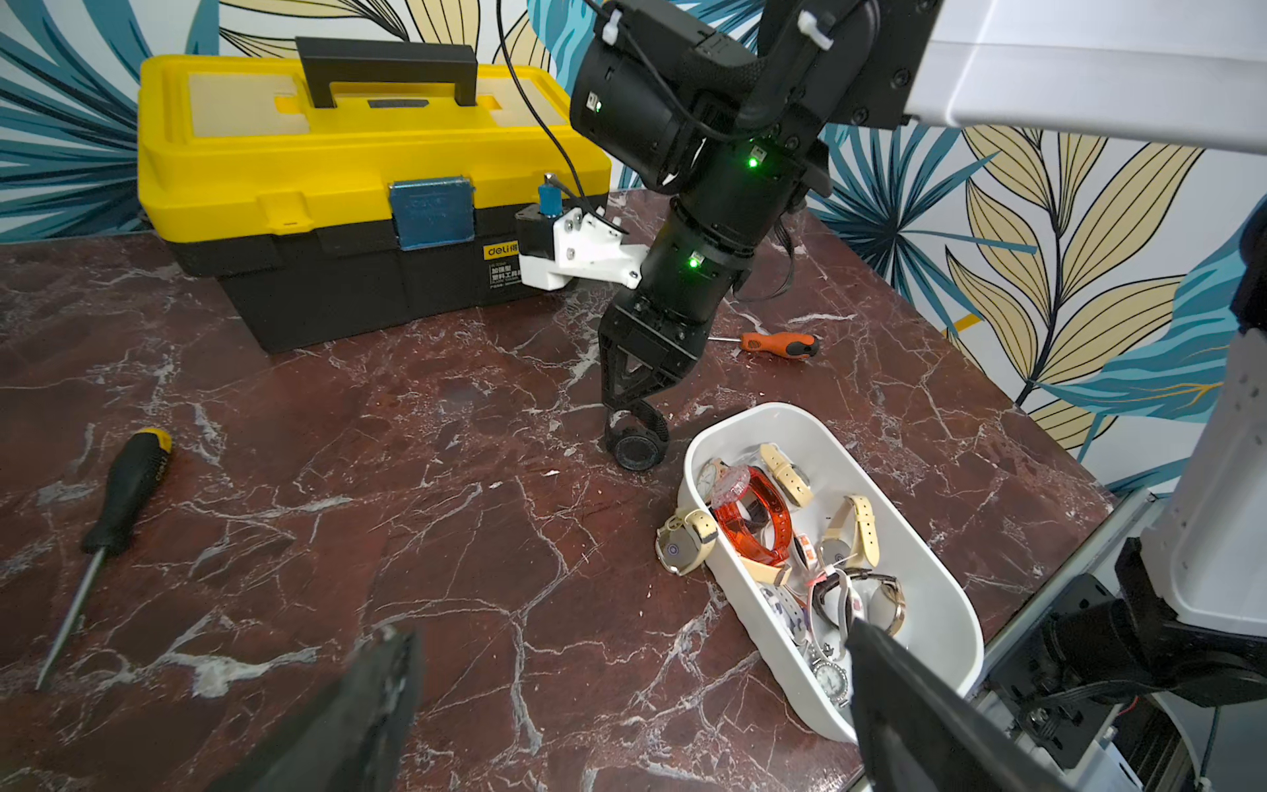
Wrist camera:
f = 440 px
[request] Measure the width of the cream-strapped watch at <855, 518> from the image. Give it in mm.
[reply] Somewhere near 45 millimetres.
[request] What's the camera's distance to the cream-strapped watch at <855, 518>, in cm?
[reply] Looks like 38.5 centimetres.
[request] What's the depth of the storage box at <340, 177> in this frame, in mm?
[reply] Close to 335 millimetres.
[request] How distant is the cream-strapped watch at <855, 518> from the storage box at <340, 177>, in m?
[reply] 0.489 metres or so.
